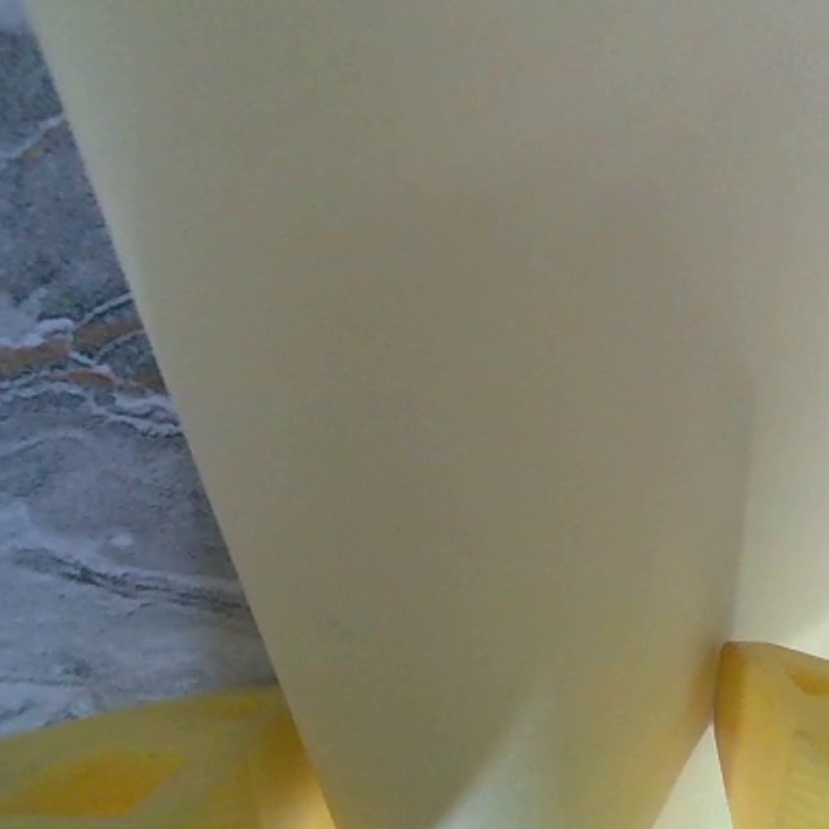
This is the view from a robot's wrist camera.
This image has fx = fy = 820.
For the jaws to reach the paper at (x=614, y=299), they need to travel zero inches to the right, two inches up and zero inches forward.
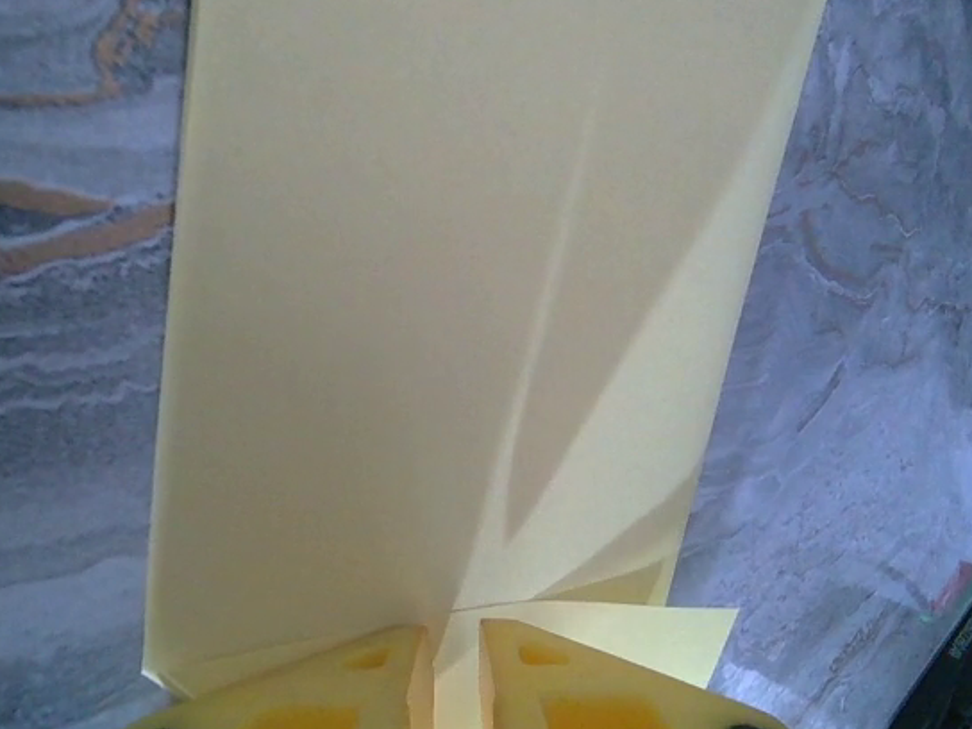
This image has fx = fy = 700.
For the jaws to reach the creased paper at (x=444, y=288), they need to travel zero inches to the left, two inches up and zero inches forward.
